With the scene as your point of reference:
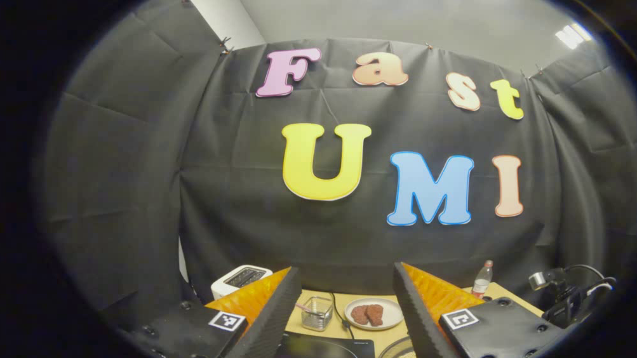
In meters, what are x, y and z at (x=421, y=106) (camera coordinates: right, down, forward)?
(0.433, -0.357, 0.739)

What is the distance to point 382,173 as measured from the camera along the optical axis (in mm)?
743

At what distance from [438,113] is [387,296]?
3.060 ft

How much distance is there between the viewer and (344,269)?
752mm

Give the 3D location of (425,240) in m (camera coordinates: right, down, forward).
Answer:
(0.421, 0.282, 0.696)

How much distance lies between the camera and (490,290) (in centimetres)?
52.3

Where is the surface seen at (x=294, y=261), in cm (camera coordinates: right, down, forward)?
(-11.0, 39.5, 78.7)

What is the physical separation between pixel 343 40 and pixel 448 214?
113.1 cm

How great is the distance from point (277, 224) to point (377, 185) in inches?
17.13

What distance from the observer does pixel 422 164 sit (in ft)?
2.345

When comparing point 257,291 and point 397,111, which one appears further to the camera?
point 397,111

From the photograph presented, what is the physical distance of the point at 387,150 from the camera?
75.0 centimetres

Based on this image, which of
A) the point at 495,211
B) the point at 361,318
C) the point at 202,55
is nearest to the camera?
the point at 361,318

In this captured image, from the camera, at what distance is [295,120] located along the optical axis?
82.9 cm

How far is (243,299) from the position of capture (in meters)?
0.096

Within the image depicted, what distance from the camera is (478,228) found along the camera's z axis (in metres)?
0.646

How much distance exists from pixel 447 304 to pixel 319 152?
0.758m

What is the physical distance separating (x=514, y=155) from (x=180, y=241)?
1.767 metres

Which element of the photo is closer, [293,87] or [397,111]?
[397,111]

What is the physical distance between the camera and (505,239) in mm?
604

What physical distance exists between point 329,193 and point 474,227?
64.6 cm

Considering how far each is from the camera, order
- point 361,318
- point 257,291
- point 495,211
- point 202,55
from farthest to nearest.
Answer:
point 202,55 → point 495,211 → point 361,318 → point 257,291

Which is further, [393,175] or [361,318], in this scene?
[393,175]
